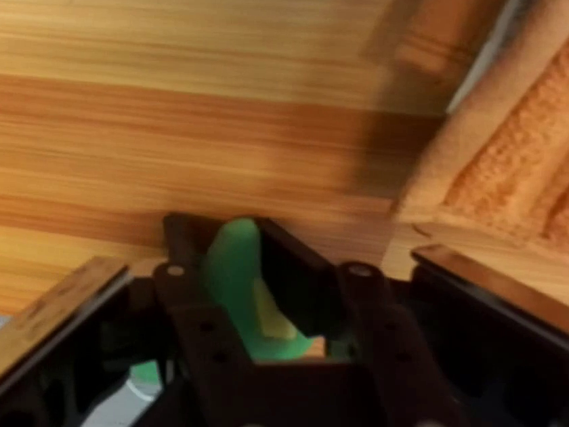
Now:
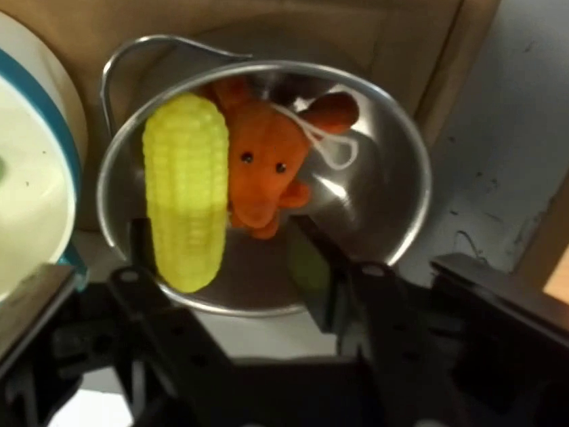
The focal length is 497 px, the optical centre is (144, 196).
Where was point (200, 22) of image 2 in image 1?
out of view
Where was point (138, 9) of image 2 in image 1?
out of view
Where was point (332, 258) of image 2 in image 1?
on the gripper
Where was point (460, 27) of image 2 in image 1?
out of view
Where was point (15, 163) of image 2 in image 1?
out of view
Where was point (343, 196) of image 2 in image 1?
out of view
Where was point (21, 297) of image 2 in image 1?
on the gripper
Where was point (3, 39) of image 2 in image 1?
out of view
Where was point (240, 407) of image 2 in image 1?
on the gripper
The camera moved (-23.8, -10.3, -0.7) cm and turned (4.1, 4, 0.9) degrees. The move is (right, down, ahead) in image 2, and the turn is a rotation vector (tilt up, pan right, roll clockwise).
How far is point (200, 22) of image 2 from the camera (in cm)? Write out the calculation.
Same point in image 1: out of view, so can't triangulate
Depth ≈ 20.3 cm
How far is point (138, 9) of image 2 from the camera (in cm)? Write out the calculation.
Same point in image 1: out of view, so can't triangulate
Depth ≈ 20.2 cm
